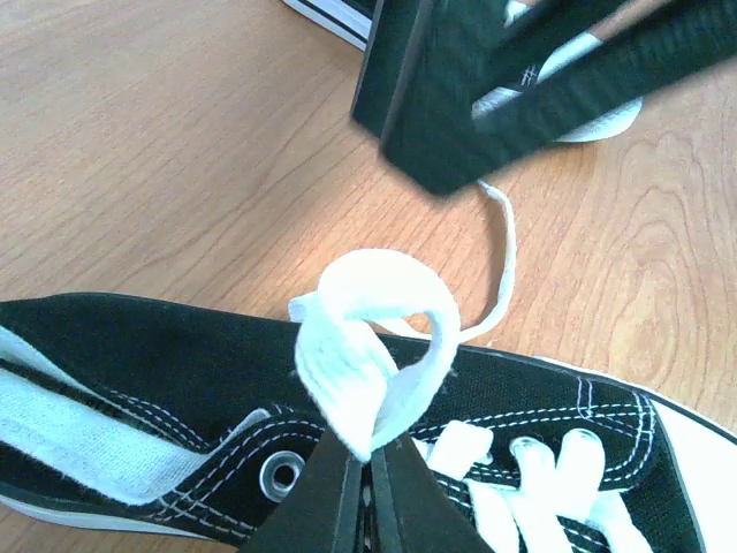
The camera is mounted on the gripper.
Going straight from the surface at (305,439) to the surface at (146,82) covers 228 mm.
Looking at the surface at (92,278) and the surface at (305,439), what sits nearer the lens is the surface at (305,439).
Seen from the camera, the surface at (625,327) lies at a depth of 198 mm.
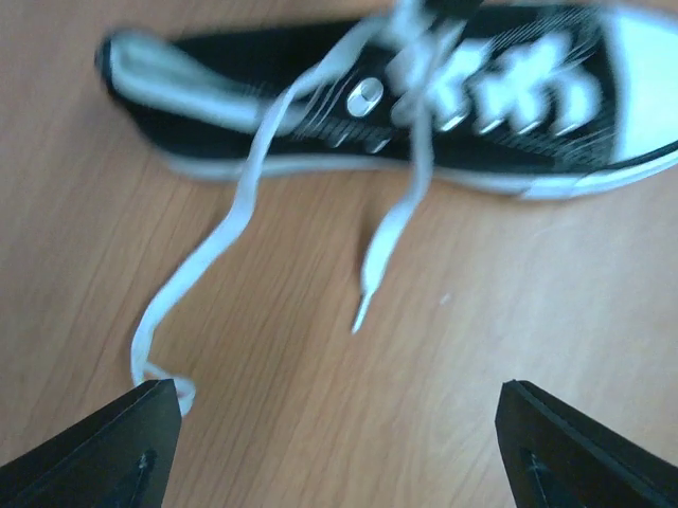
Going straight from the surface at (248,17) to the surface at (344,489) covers 233 mm.
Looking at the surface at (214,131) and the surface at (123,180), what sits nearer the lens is the surface at (214,131).
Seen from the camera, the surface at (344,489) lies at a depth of 186 mm.
